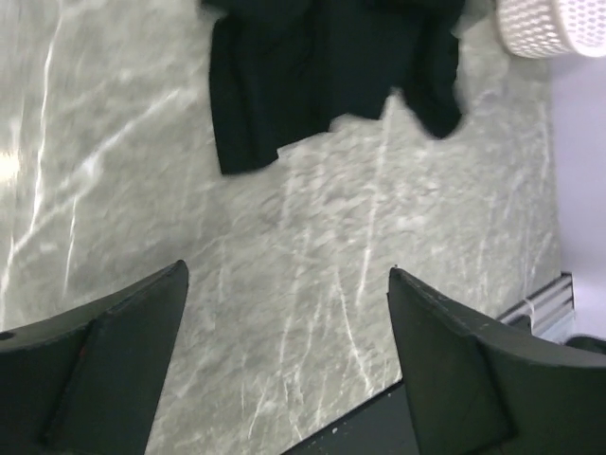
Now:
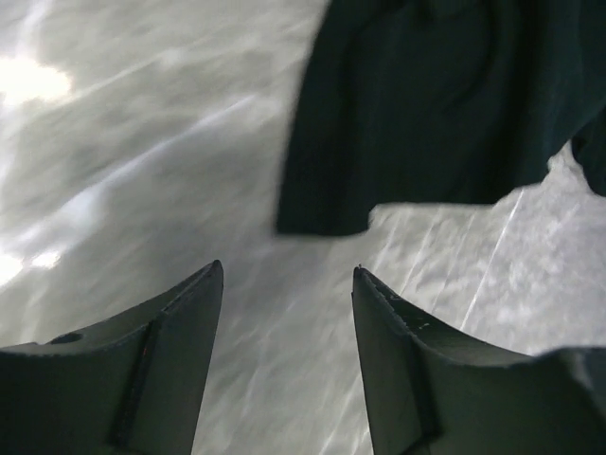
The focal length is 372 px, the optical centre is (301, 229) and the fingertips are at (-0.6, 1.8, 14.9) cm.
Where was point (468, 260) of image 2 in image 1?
[358, 182]
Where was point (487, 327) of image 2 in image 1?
[390, 232]
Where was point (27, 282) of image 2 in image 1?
[65, 215]
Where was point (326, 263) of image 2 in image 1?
[252, 191]
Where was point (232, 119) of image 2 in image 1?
[169, 105]
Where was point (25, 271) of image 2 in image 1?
[62, 209]
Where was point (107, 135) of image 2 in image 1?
[97, 122]
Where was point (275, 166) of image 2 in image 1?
[202, 131]
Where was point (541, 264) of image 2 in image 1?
[420, 183]
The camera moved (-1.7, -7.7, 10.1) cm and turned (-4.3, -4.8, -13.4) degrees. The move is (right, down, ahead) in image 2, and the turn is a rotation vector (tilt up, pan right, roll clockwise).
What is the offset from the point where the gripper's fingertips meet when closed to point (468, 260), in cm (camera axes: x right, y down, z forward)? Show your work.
In image 1: (358, 182)
Lens distortion: small
Corrected for the turn = (358, 182) rotated by (4.3, 4.8, 13.4) degrees = (404, 171)
Disparity in y = 171 - 260 = -89 px
Pixels from centre = 171 - 229 = -58 px
Depth = (focal length * move down - pixels from centre * move ahead) / disparity = (372 * (-7.7) - (-58) * 10.1) / (-89) = (-2864.4 - (-585.8)) / (-89) = -2278.6 / (-89) = 25.6 cm
Right of the camera = (x - centre x) * depth / focal length = (468 - 301) * 25.6 / 372 = 11.5 cm
Down from the camera = (y - centre y) * depth / focal length = (260 - 229) * 25.6 / 372 = 2.1 cm
From the fingertips = (right, down, depth) - fingertips = (11.5, 2.1, 25.6) - (-0.6, 1.8, 14.9) = (12.1, 0.3, 10.7) cm
Between the fingers? no
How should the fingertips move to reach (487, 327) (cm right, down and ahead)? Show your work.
In image 1: (390, 232)
Lens distortion: small
Corrected for the turn = (390, 232) rotated by (4.3, 4.8, 13.4) degrees = (424, 229)
Disparity in y = 229 - 327 = -98 px
Pixels from centre = 229 - 229 = 0 px
Depth = (focal length * move down - pixels from centre * move ahead) / disparity = (372 * (-7.7) - 0 * 10.1) / (-98) = (-2864.4 - 0) / (-98) = -2864.4 / (-98) = 29.2 cm
Right of the camera = (x - centre x) * depth / focal length = (487 - 301) * 29.2 / 372 = 14.6 cm
Down from the camera = (y - centre y) * depth / focal length = (327 - 229) * 29.2 / 372 = 7.7 cm
From the fingertips = (right, down, depth) - fingertips = (14.6, 7.7, 29.2) - (-0.6, 1.8, 14.9) = (15.2, 5.9, 14.3) cm
Between the fingers? no
